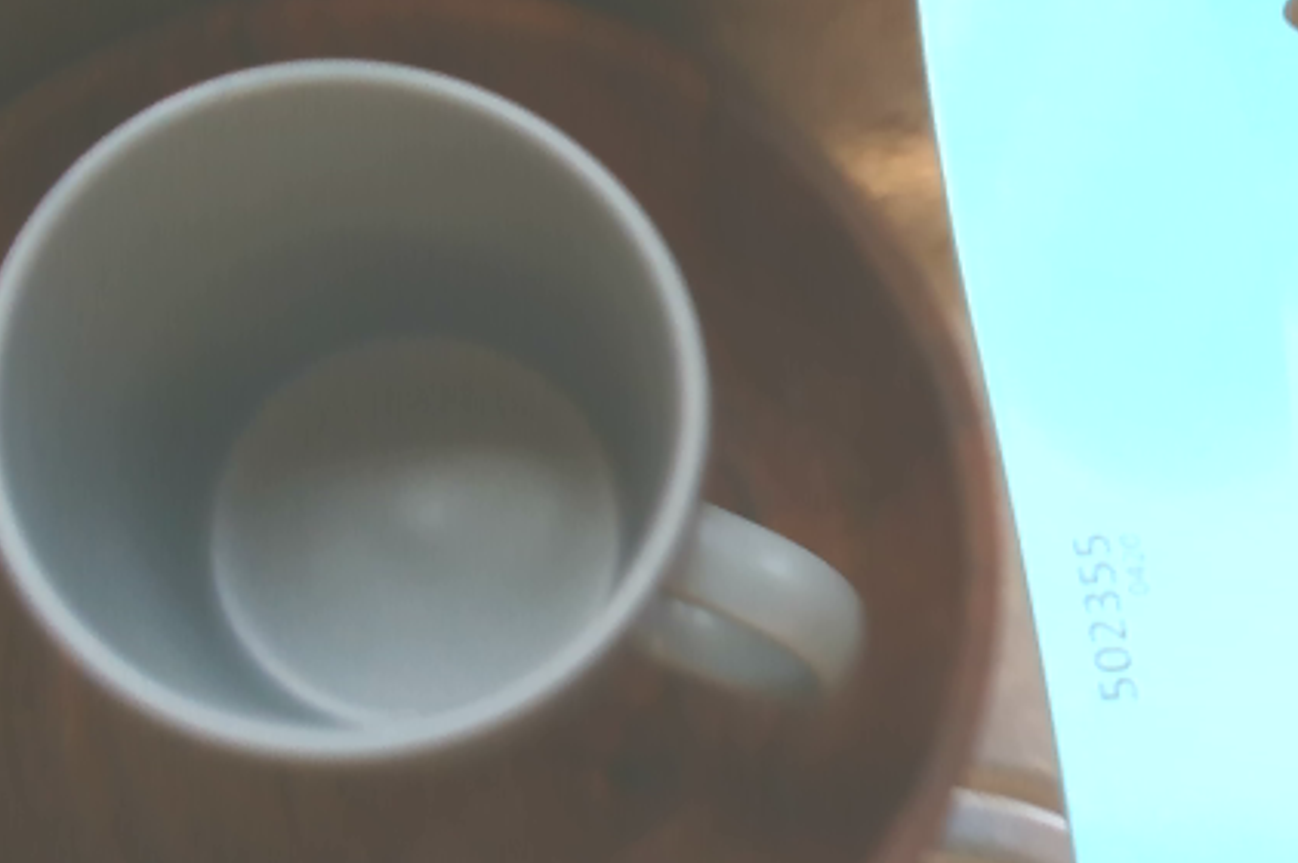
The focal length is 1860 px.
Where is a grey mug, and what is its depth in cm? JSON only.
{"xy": [346, 411], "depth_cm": 30.9}
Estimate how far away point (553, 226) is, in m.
0.264
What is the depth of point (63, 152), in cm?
29.2
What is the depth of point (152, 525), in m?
0.278
